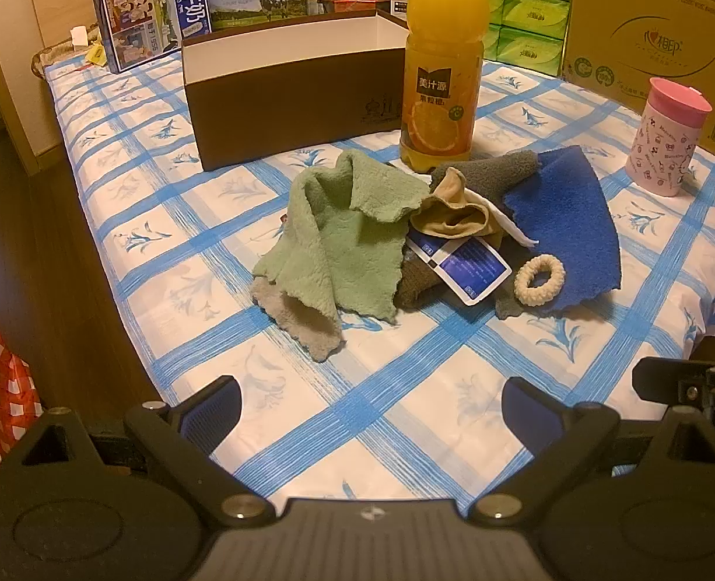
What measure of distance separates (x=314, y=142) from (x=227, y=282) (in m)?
0.246

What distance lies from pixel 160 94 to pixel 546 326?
2.505 ft

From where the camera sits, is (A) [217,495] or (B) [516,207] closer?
(A) [217,495]

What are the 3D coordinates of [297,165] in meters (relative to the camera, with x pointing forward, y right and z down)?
(0.507, -0.073, -0.149)

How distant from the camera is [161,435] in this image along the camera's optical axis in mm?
79

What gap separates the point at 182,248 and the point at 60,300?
101.0 centimetres

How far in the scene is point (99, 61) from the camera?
3.056 feet

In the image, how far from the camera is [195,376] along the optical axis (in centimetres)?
31.4

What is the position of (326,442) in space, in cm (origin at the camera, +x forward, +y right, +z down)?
(28.0, -2.1, 10.2)

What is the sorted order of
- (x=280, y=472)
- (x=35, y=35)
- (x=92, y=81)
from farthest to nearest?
1. (x=35, y=35)
2. (x=92, y=81)
3. (x=280, y=472)

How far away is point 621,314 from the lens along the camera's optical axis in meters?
0.339

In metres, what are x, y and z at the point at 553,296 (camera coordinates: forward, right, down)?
(0.333, 0.160, 0.006)

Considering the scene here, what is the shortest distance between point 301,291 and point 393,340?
0.264 ft

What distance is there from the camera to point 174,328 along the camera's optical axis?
1.133 ft

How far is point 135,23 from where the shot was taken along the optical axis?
0.798 m

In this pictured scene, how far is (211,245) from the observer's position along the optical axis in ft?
1.354

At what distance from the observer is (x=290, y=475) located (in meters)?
0.264

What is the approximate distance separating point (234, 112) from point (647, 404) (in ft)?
1.673

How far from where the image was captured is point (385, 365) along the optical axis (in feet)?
1.050

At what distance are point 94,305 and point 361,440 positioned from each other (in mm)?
1117

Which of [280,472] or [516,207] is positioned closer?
[280,472]

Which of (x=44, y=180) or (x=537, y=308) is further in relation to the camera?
(x=44, y=180)

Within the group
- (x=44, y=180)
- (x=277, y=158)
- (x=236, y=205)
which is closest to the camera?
(x=236, y=205)
